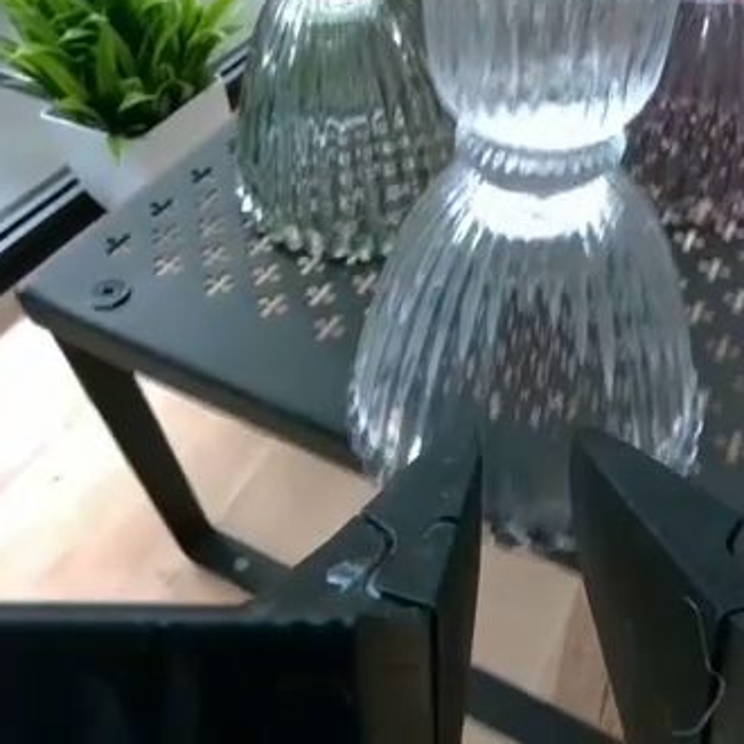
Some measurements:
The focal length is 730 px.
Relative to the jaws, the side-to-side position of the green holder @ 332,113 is 3.9 centimetres left.
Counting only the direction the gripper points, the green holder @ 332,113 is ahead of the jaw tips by 7.3 centimetres.
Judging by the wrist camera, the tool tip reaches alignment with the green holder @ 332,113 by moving up.
